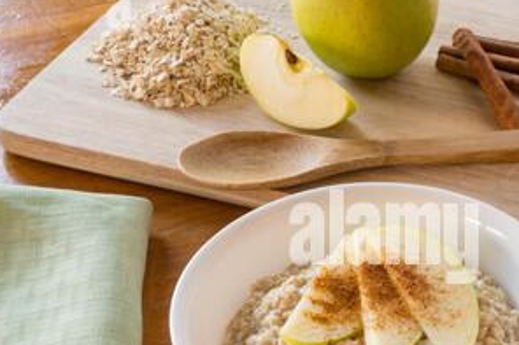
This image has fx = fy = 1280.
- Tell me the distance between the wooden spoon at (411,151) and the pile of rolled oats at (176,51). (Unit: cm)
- About 13.8cm, straight-line.
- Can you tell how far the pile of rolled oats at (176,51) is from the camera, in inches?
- 25.7in, roughly.
